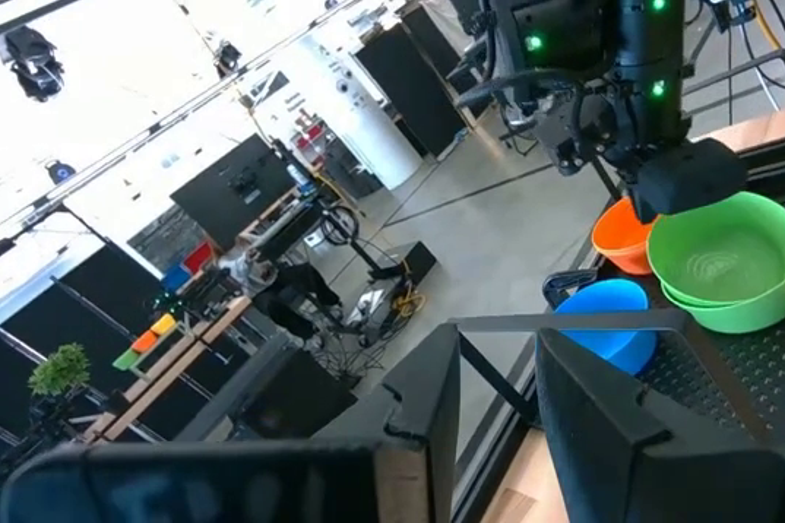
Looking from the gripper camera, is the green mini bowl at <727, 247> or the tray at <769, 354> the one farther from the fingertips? The green mini bowl
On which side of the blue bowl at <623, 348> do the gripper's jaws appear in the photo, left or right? Left
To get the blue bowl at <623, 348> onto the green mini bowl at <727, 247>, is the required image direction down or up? Up
